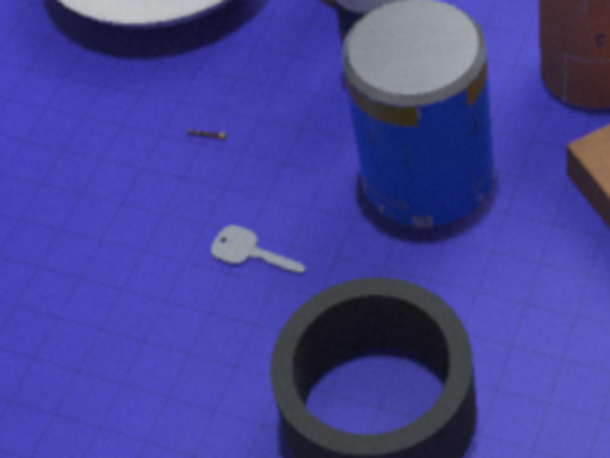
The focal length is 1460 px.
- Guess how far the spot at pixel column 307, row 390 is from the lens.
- 29.5 inches.
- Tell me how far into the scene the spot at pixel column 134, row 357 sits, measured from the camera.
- 30.7 inches.
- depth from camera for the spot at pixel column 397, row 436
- 26.7 inches.
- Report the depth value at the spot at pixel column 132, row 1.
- 36.9 inches.
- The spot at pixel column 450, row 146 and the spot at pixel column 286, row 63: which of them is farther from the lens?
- The spot at pixel column 286, row 63.
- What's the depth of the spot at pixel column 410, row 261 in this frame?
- 31.2 inches.
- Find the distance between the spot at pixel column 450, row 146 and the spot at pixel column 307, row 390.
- 5.6 inches.
